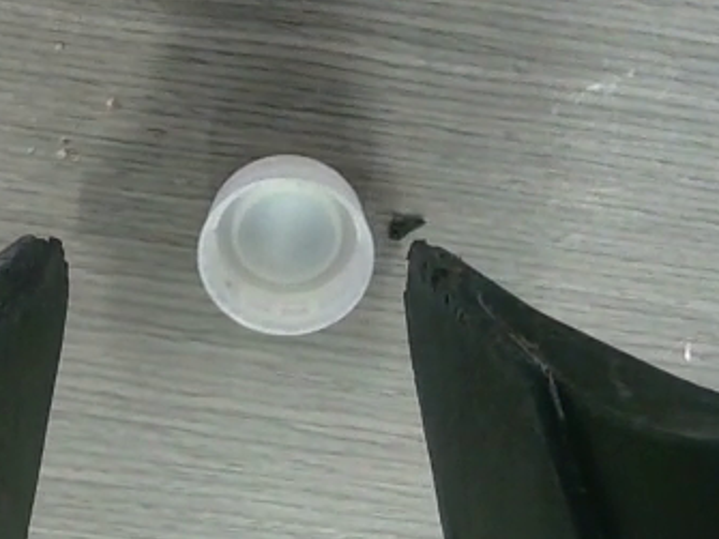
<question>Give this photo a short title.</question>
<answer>White cap between gripper fingers</answer>
<question>To get my fingers lined up with the small white cap at [286, 248], which way and how far do I move sideways?</question>
<answer>1.0 centimeters right.</answer>
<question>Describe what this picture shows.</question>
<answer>A small round white plastic cap sits open side up on a grey wood-grain surface between two dark gripper fingers, with a few bits of debris around it.</answer>
<question>How far ahead of the fingertips, along the approach axis, is the small white cap at [286, 248]?</question>
<answer>0.8 centimeters.</answer>
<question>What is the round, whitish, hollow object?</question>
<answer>A plastic cap or small cup</answer>
